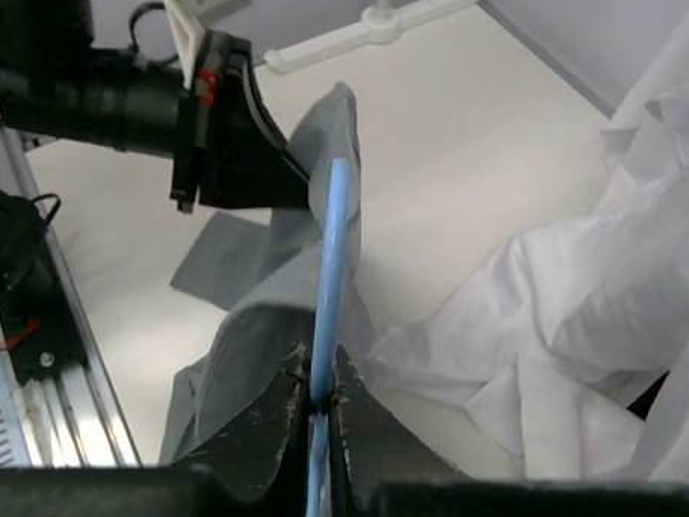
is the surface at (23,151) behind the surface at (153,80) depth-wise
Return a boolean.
True
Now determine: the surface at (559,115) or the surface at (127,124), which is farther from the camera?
The surface at (559,115).
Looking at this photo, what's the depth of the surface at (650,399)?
Around 54.8 cm.
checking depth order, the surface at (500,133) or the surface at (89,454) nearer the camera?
The surface at (89,454).
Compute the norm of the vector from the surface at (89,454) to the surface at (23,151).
Around 42.8 cm.
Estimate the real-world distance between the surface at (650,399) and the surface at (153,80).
Around 50.3 cm.
